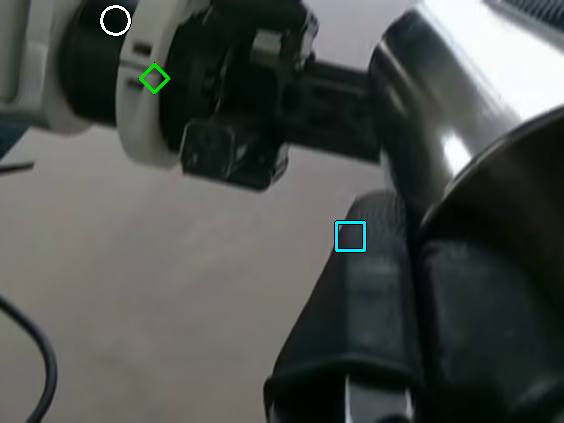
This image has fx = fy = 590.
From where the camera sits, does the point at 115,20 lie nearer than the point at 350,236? Nope.
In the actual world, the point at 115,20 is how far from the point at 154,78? 24 millimetres.
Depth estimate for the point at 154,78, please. 175 millimetres.
